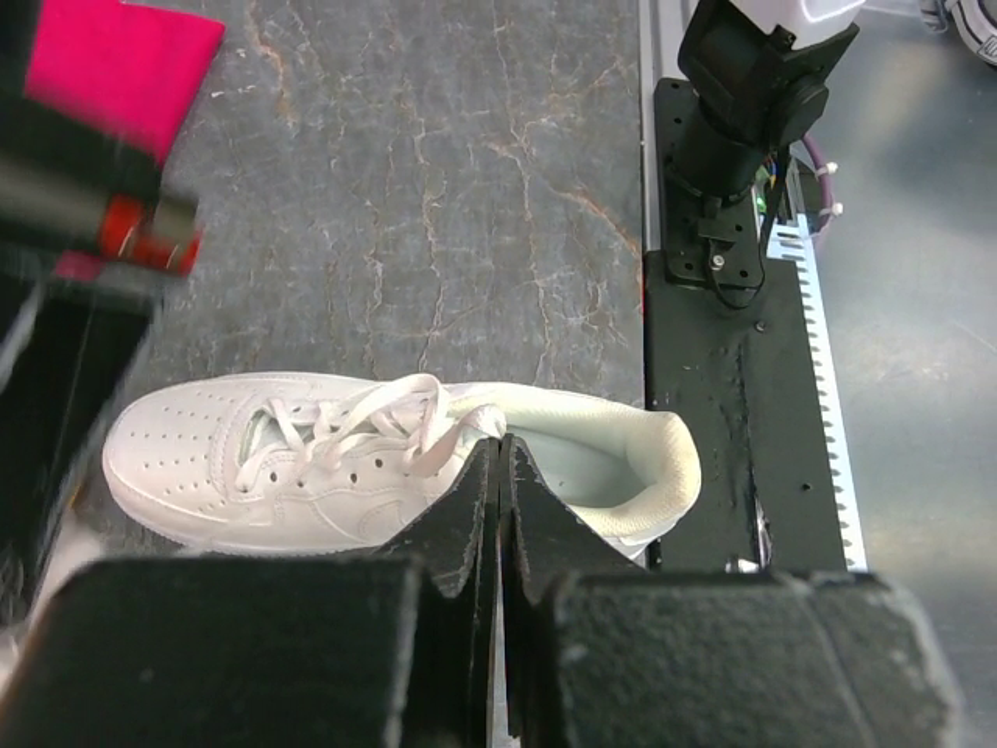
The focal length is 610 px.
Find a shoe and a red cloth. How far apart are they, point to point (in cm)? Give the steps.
Shoe: at (243, 463), depth ≈ 27.0 cm
Red cloth: at (122, 69), depth ≈ 42.9 cm
Gap across the image ≈ 30.1 cm
Depth gap = 42.9 − 27.0 = 15.9 cm
Total distance = √(gap across the image² + depth gap²) = √(30.1² + 15.9²) = 34.0 cm
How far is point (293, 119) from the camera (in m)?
0.448
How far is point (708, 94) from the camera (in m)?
0.372
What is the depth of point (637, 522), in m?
0.250
